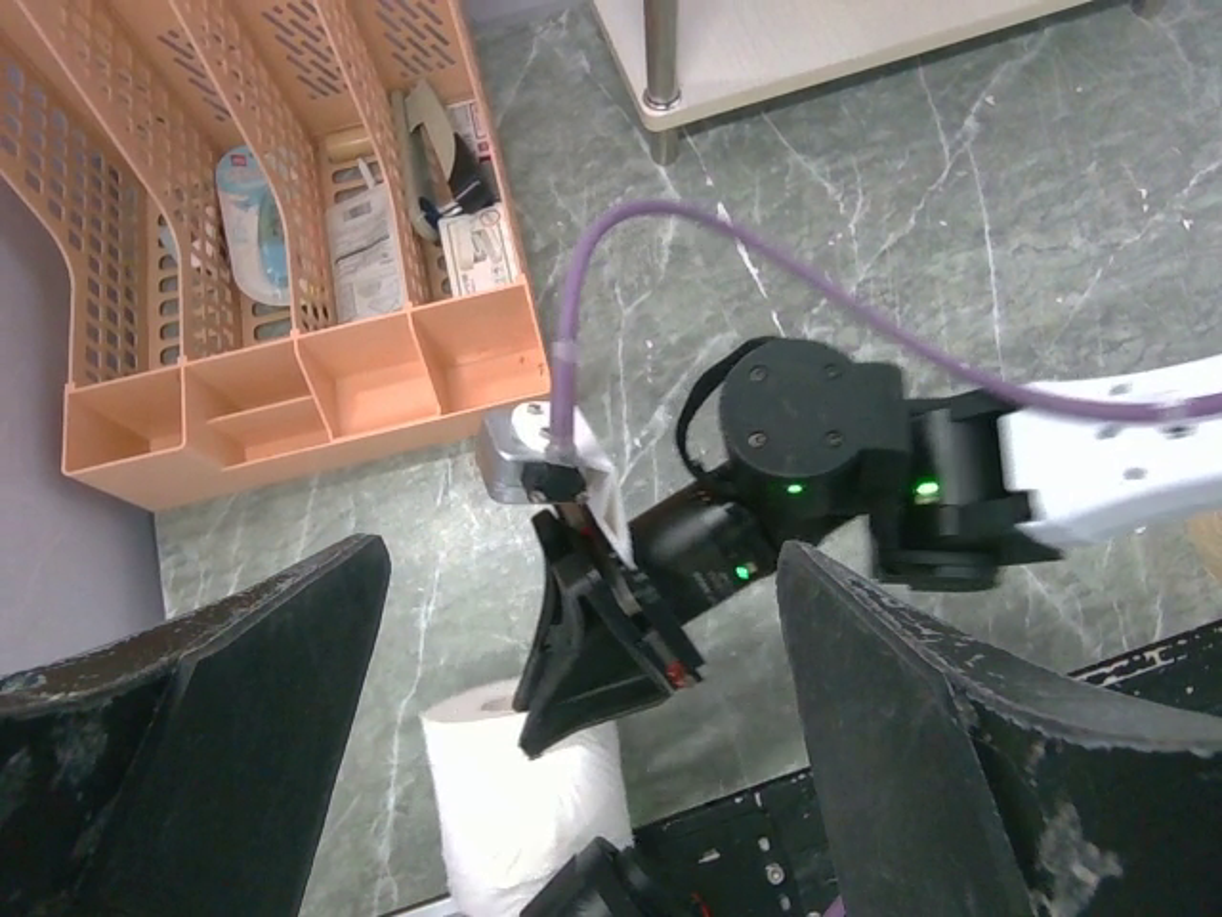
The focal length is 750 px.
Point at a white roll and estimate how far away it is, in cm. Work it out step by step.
Location: (516, 812)
Endpoints: (438, 810), (620, 781)
Span in pixels = sqrt((620 - 438)^2 + (810 - 781)^2) = 184 px
Real span: about 9.8 cm
Distance = focal length * real span / span in pixels = 750 * 9.8 / 184 = 39.9 cm
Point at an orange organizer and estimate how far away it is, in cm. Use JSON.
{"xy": [205, 392], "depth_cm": 52.6}
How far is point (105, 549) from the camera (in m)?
0.524
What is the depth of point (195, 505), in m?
0.570
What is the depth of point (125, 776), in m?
0.071
